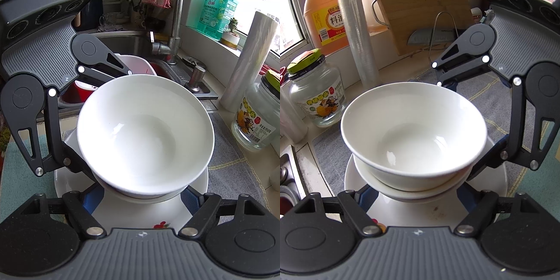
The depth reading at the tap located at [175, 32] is 39.5 cm.
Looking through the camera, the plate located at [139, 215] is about 17.5 cm away.
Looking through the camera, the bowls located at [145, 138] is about 15.2 cm away.
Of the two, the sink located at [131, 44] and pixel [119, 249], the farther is the sink located at [131, 44].
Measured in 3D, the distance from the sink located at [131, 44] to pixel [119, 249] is 86.7 cm.
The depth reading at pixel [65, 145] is 13.2 cm.
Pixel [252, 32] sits 20.4 cm from the camera.
